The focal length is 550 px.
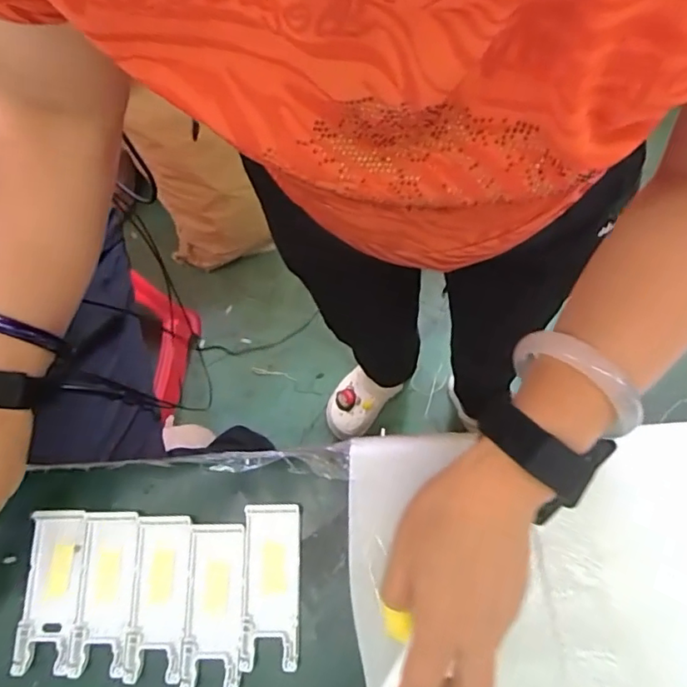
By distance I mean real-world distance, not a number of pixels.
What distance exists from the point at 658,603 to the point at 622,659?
0.044 meters

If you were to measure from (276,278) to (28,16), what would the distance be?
1020 mm

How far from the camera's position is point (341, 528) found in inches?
16.09

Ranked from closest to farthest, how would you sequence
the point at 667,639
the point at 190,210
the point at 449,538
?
1. the point at 449,538
2. the point at 667,639
3. the point at 190,210

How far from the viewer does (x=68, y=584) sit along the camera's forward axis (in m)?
0.401

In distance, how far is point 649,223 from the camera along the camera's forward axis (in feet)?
0.955

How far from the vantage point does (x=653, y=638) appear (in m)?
0.362

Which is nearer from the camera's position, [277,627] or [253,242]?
[277,627]

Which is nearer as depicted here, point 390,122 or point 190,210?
point 390,122

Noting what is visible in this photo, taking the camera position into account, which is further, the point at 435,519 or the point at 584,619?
the point at 584,619

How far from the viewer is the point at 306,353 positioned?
4.020 feet

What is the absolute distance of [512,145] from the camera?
24.3 centimetres

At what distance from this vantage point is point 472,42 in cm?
19.9

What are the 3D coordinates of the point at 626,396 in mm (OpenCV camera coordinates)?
(144, 27, 281)

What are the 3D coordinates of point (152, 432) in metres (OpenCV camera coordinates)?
(-0.235, 0.110, 0.689)

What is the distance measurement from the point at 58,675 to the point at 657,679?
0.394 m

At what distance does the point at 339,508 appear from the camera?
0.412m

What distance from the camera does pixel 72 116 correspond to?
32.9cm

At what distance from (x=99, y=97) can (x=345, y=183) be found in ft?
0.581

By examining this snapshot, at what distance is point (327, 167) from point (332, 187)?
10mm

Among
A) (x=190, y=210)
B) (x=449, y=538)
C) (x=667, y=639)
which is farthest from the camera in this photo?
(x=190, y=210)

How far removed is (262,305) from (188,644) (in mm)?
920

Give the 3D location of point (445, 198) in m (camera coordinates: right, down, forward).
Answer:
(0.049, -0.071, 0.269)
